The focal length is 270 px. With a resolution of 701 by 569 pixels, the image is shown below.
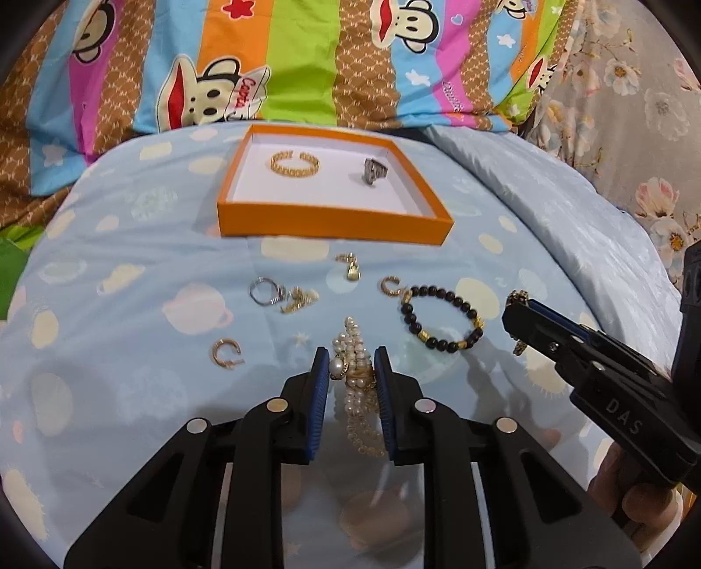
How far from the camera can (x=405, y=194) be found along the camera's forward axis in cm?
31.2

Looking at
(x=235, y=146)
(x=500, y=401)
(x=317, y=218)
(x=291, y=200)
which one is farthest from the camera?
(x=235, y=146)

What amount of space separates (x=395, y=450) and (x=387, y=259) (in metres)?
0.177

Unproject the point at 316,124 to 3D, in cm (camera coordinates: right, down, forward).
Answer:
(-6.0, -28.9, 42.5)

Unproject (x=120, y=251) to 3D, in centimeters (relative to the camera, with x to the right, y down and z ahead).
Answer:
(-19.3, -2.8, 16.5)

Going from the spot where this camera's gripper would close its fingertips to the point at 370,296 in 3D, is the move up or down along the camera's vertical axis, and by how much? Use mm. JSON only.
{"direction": "up", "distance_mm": 26}

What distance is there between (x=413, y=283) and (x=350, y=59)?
0.525 m

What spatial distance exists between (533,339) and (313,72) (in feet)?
1.815

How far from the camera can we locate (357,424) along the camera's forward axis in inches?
4.83

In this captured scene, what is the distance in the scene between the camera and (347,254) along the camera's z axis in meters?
0.211

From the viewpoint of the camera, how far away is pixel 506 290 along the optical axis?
0.239 meters

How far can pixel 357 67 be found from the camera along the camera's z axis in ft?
1.436

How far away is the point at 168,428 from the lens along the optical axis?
4.19 inches

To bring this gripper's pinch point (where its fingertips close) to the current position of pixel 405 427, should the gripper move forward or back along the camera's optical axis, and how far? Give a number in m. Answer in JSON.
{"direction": "back", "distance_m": 0.061}

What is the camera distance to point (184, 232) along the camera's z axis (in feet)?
0.639

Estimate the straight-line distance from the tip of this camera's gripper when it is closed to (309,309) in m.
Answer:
0.058

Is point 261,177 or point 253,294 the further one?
point 261,177

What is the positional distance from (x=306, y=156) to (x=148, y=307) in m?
0.258

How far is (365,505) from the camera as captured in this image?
0.349ft

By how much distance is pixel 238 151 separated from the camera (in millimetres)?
243

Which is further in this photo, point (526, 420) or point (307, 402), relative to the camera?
point (526, 420)

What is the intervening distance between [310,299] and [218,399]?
0.091m

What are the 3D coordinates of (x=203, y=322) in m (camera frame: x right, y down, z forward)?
(-0.093, 0.024, 0.153)

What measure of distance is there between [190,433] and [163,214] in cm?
22.2

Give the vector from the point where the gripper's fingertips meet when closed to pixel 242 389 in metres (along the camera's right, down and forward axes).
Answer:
(-0.060, 0.024, 0.004)

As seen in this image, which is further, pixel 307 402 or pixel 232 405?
pixel 232 405

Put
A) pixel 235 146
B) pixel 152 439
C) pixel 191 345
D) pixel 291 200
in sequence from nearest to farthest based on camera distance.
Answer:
pixel 152 439 → pixel 191 345 → pixel 291 200 → pixel 235 146
